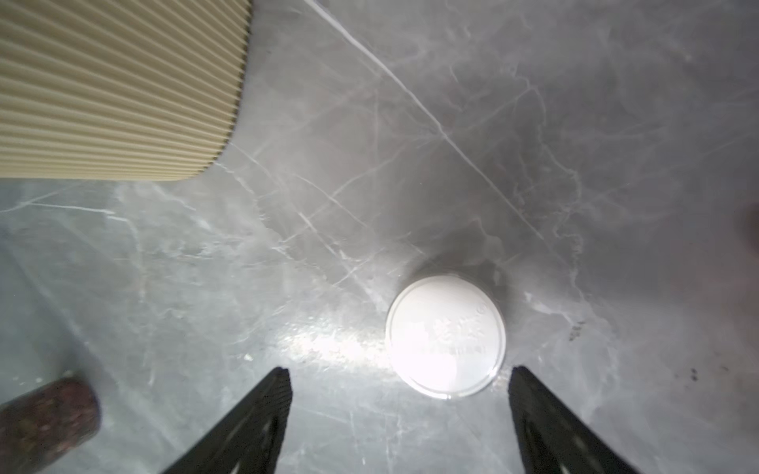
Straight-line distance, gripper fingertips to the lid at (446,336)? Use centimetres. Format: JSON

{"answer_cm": 5.3}

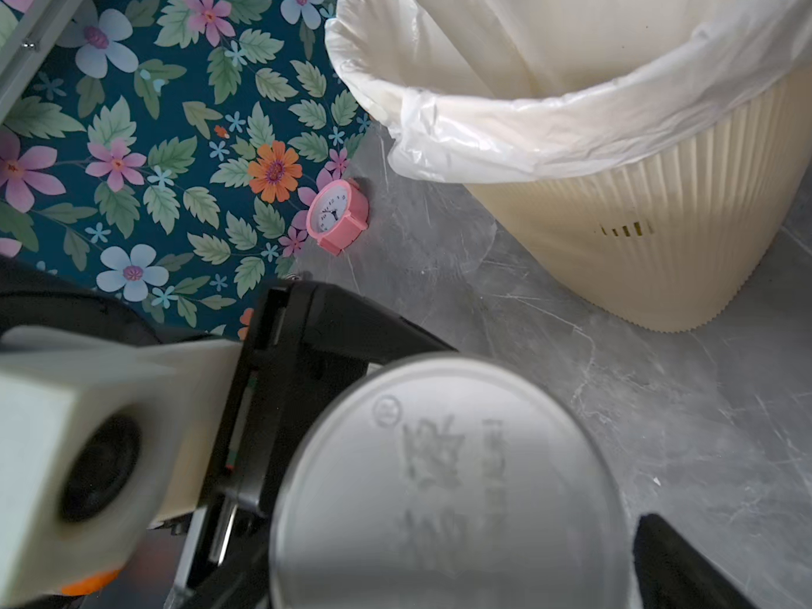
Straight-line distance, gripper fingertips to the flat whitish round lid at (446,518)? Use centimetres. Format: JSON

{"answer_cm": 2.7}

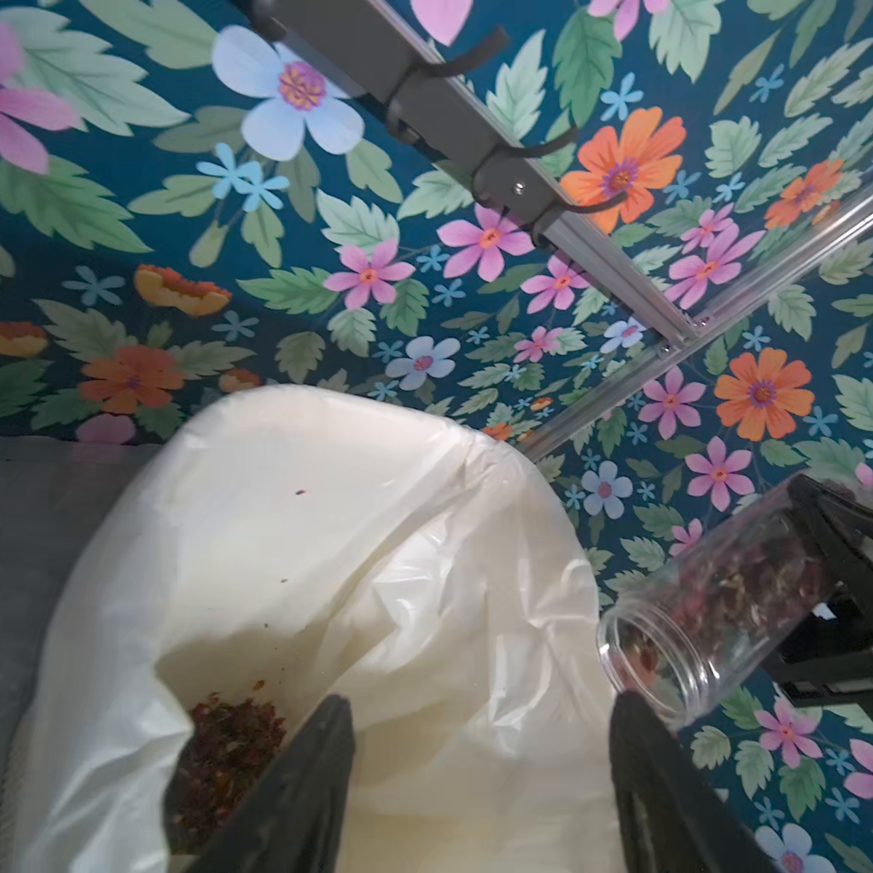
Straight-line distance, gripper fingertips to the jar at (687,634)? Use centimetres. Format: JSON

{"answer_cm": 12.9}

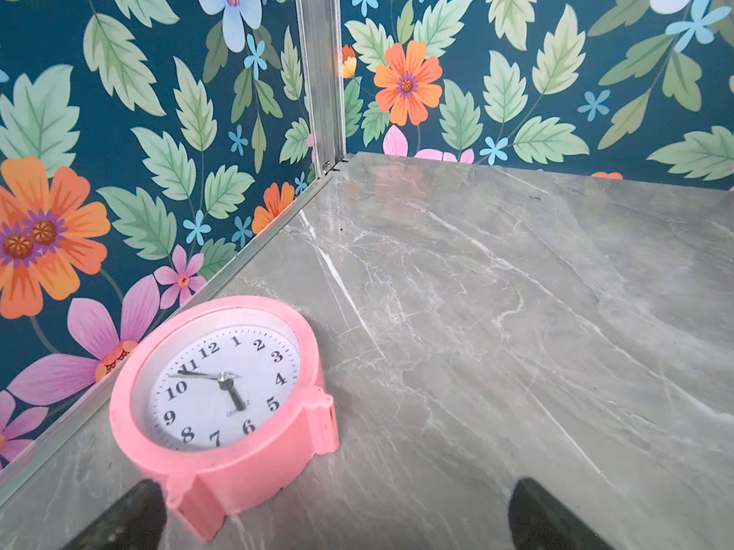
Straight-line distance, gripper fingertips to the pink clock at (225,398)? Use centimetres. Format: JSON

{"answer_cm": 10.2}

